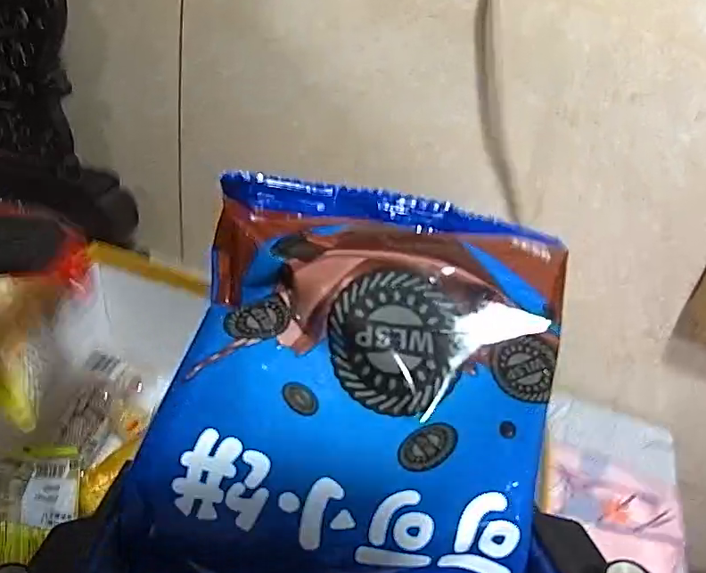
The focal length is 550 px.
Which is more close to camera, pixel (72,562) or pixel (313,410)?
Pixel (72,562) is in front.
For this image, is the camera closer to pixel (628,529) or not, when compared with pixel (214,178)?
Yes
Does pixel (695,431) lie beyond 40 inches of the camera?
No
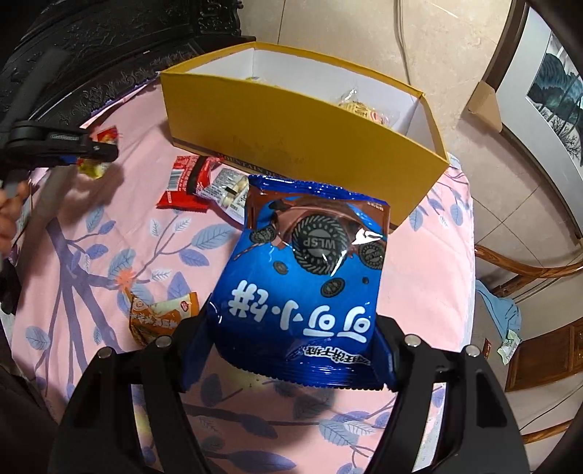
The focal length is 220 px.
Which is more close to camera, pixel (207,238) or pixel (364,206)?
Pixel (364,206) is in front.
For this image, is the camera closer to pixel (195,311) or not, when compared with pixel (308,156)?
Yes
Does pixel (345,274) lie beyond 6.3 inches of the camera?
No
